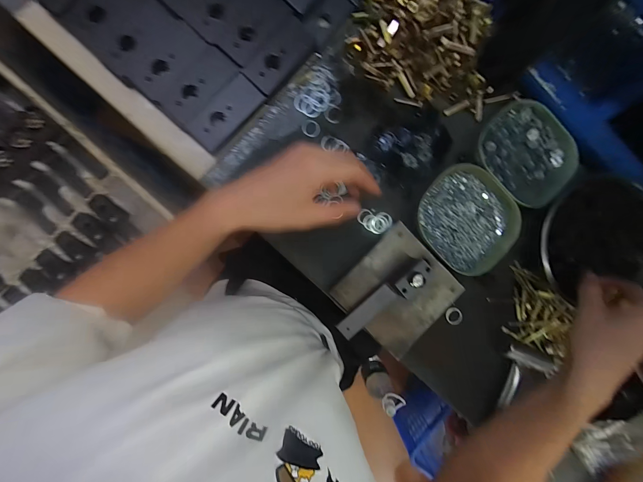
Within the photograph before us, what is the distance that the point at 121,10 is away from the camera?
35.7 cm

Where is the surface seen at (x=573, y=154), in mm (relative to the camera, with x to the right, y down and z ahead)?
(377, -130, 416)

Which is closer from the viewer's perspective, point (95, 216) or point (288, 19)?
point (288, 19)

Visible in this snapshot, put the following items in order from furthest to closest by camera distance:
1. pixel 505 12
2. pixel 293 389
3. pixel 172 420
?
pixel 505 12
pixel 293 389
pixel 172 420

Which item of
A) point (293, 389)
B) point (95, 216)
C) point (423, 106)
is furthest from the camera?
point (95, 216)

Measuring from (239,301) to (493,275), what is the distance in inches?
16.28

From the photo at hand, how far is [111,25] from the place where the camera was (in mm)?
358

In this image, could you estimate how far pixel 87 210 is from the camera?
0.53 meters

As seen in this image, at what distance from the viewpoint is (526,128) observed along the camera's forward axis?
0.43 metres

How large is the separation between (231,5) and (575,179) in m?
0.55

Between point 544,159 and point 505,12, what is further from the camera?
point 505,12

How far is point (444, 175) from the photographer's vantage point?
16.29 inches

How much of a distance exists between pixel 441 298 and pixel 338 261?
16.8 cm

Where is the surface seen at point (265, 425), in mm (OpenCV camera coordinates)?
(-49, 161, 242)

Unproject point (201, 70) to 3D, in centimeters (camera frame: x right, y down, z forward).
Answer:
(-16.0, -22.8, 37.0)

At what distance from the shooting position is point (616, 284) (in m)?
0.36

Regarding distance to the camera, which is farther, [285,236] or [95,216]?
[95,216]

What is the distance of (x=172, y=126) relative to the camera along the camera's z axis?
389 millimetres

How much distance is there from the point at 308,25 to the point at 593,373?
0.59 m

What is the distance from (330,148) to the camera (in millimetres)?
413

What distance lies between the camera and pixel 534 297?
0.45 metres

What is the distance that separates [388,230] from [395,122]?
0.17 meters

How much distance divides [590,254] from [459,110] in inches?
11.52
